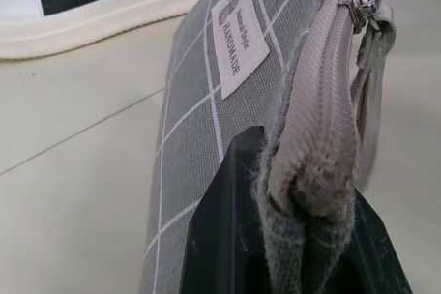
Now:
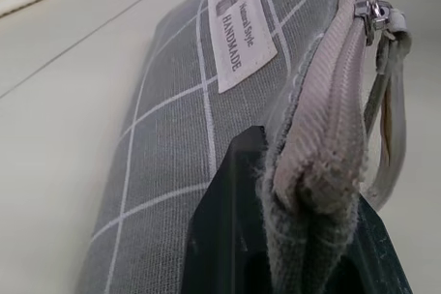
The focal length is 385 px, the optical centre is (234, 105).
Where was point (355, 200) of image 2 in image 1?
on the gripper
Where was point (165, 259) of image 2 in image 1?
hidden
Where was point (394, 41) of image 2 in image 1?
on the gripper
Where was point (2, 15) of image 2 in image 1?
[159, 20]
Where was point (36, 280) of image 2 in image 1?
hidden
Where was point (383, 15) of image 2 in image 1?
on the gripper
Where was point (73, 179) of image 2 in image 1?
hidden
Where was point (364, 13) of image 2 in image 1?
on the gripper
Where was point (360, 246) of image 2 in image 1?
on the gripper
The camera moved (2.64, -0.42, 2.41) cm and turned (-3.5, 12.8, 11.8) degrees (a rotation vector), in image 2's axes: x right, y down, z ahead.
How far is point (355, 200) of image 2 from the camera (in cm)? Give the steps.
Match in image 1: it moves with the camera, so can't triangulate
Estimated depth: about 6.0 cm
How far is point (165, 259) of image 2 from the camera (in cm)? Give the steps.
Match in image 1: hidden, so can't triangulate
Estimated depth: about 9.9 cm
